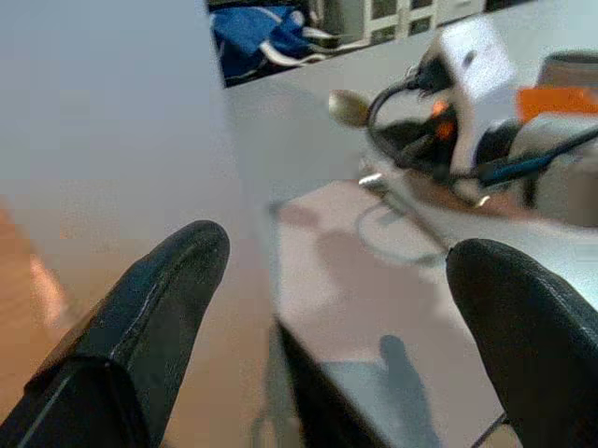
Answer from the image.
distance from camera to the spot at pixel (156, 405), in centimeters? Depth: 6.7 cm.
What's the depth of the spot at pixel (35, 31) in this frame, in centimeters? It's 11.4 cm away.
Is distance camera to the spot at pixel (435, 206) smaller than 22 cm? no
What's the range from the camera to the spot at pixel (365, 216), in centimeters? It's roughly 38.5 cm from the lens.
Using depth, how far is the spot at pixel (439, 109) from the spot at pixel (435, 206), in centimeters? It comes to 14.6 cm.
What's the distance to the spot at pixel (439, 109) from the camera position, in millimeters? It's 258 mm away.
